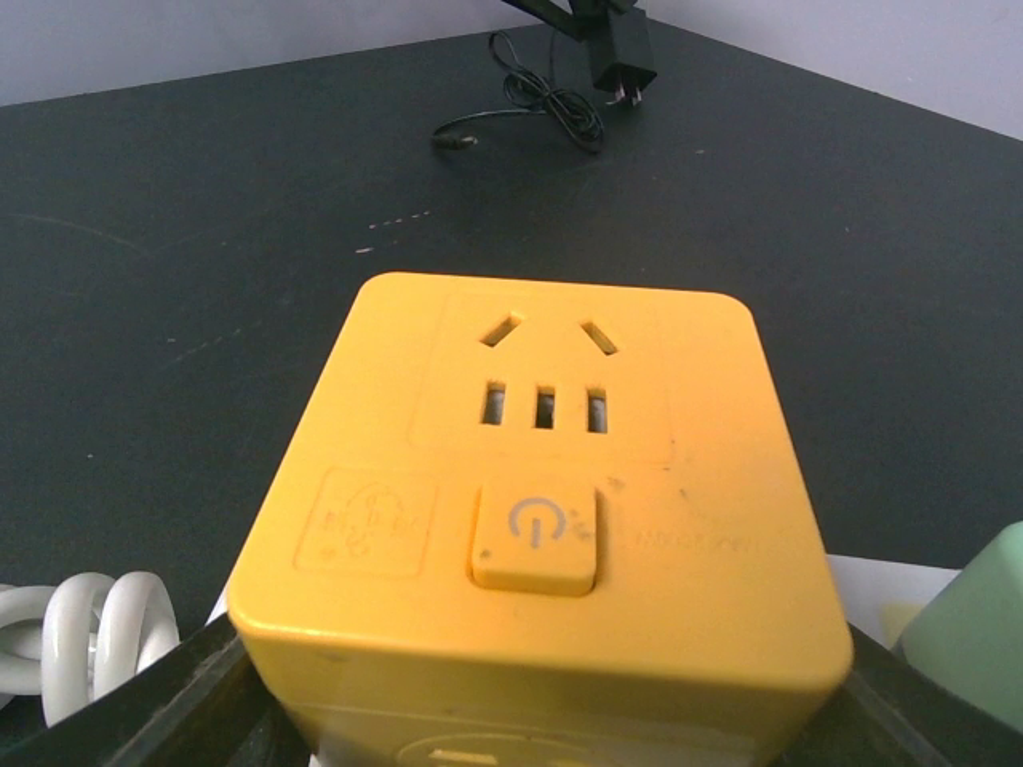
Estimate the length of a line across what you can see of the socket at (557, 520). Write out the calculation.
Real size ≈ 5.8 cm
Opposite edges: (256, 520), (814, 520)
Size in pixels = 814 - 256 = 558 px
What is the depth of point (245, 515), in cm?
16.8
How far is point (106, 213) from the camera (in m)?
0.291
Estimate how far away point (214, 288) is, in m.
0.247
